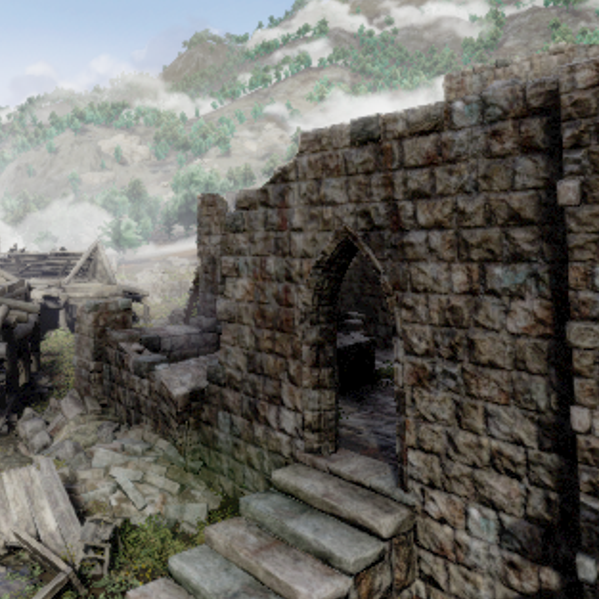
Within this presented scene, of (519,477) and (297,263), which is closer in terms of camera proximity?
(519,477)

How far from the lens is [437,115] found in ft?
30.7

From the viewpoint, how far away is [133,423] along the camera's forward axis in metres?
16.6

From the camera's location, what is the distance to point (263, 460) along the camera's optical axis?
1284 centimetres

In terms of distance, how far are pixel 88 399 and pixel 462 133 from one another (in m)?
12.9

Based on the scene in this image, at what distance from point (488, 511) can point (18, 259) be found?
42.6 metres

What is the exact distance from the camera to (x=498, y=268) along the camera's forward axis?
904 centimetres

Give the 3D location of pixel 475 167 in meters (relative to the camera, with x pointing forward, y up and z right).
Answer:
(9.08, 1.90, 2.38)

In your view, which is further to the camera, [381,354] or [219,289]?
[381,354]

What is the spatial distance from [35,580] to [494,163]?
992 cm

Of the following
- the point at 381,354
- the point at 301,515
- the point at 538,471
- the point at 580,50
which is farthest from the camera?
the point at 580,50

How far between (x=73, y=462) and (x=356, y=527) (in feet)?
25.9

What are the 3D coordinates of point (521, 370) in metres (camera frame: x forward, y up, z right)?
(9.00, -0.83, 2.77)

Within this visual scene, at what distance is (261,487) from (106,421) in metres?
5.65

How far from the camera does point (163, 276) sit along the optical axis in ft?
256

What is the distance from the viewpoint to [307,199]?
1137cm

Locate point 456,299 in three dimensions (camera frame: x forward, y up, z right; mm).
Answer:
(9534, 74, 2144)

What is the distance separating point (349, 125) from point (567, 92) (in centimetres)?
362

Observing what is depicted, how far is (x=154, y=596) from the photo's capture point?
9.52m

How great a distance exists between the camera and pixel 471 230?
923 centimetres

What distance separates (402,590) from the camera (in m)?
10.3

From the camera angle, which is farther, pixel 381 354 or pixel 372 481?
pixel 381 354

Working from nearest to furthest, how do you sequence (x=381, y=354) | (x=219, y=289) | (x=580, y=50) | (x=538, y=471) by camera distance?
(x=538, y=471)
(x=219, y=289)
(x=381, y=354)
(x=580, y=50)
